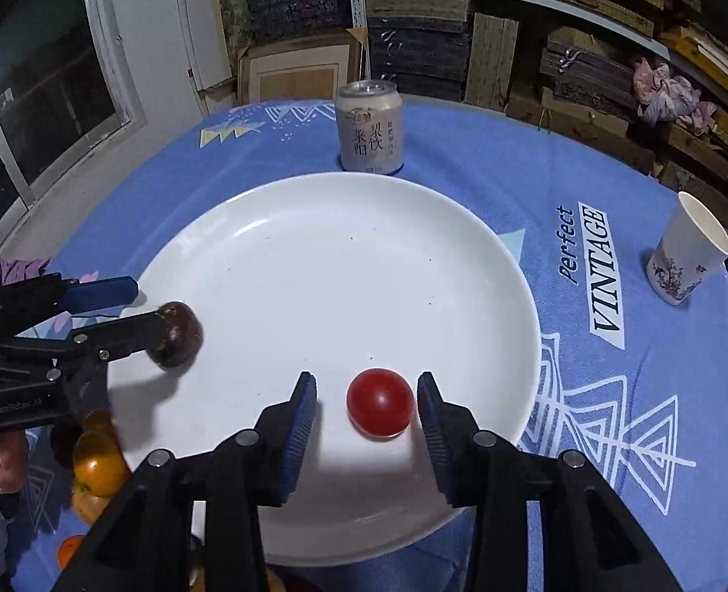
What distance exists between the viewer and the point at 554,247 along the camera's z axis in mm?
220

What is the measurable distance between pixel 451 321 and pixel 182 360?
16.8 centimetres

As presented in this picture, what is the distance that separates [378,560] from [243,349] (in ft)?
0.469

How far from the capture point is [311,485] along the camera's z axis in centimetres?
12.8

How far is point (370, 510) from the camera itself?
0.110 meters

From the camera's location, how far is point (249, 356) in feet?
0.573

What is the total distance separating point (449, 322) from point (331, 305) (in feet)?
0.243

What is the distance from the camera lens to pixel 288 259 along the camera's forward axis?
221mm

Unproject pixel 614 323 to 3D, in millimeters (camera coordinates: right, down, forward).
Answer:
(188, 19, 173)

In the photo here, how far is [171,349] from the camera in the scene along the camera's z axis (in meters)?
0.156

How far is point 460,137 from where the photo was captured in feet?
1.090

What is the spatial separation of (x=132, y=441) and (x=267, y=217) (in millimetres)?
192

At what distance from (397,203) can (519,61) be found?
119.5 cm

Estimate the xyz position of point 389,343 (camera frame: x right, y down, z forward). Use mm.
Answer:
(15, 27, 174)

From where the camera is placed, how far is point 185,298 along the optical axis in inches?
7.93

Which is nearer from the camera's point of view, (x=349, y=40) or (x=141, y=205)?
(x=141, y=205)

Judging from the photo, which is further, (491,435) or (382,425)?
(382,425)

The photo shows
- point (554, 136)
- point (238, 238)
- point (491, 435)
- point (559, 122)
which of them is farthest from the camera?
point (559, 122)

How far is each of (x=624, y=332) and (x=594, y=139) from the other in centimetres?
109.1

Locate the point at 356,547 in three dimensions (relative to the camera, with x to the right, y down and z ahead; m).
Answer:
(-0.003, 0.095, 0.088)

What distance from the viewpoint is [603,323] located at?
0.174 m

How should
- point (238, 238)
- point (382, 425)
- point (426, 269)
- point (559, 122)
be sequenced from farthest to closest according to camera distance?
1. point (559, 122)
2. point (238, 238)
3. point (426, 269)
4. point (382, 425)
